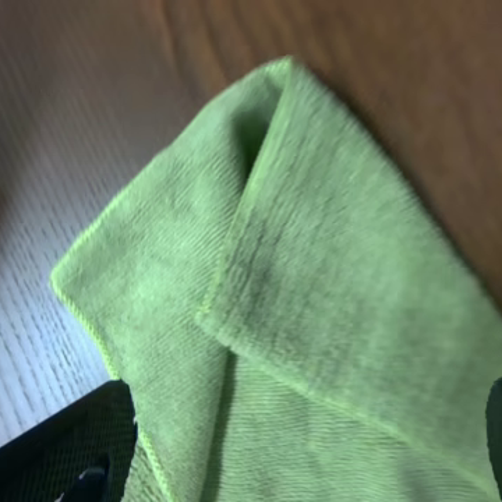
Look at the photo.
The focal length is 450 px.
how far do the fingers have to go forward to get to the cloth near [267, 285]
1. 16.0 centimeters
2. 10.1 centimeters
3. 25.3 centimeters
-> 2
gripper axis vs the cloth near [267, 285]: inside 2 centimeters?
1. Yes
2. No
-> 2
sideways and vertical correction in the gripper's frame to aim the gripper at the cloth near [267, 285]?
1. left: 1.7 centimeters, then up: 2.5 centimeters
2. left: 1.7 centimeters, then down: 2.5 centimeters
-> 2
